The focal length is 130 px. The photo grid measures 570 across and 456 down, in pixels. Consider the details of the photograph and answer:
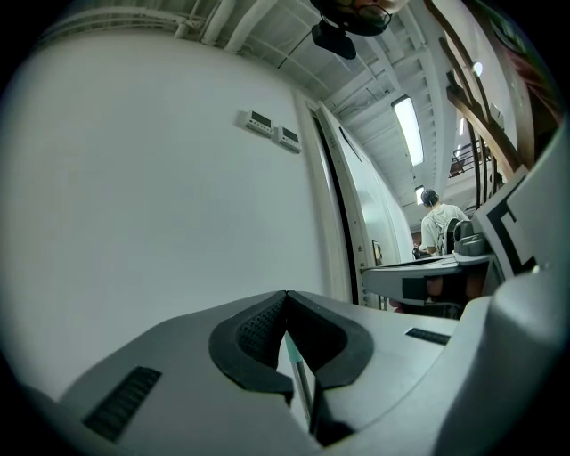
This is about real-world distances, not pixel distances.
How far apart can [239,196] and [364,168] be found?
993 millimetres

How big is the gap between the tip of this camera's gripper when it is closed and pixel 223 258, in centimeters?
14.6

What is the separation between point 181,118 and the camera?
0.679ft

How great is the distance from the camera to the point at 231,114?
0.298 metres

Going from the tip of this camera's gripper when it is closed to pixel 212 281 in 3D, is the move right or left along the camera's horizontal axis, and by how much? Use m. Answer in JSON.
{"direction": "left", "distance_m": 0.122}

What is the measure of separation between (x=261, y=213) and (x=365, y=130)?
89.13 inches

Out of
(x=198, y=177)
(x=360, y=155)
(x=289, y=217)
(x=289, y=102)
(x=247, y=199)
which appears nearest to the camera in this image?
(x=198, y=177)

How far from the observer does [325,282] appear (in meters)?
0.341

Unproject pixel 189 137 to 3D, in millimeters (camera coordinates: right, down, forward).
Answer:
(-201, -187, 214)

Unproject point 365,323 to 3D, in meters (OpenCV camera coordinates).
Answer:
(0.042, 0.050, 0.055)

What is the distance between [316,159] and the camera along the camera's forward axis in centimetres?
47.1

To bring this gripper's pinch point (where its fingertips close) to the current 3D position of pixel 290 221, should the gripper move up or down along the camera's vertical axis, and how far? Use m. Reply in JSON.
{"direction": "up", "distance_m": 0.068}

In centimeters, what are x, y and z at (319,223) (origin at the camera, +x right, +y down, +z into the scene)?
(10.0, -1.3, 39.2)

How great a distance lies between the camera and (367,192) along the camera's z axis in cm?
64.7

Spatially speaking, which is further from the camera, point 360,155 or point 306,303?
point 360,155

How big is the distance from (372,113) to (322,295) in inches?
89.08

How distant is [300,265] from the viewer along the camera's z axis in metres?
0.303

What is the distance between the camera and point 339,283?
0.347 m

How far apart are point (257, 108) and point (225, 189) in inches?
14.80

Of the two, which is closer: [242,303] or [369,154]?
[242,303]

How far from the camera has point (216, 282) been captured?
0.621 feet

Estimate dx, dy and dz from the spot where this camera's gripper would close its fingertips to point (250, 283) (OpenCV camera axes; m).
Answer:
(-0.069, 0.046, 0.112)

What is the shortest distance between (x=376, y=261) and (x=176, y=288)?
1.791ft

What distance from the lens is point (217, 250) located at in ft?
0.671

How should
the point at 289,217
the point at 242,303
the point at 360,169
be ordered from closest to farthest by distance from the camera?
the point at 242,303 < the point at 289,217 < the point at 360,169

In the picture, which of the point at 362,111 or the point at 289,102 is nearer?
the point at 289,102

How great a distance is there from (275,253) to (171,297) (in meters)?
0.196
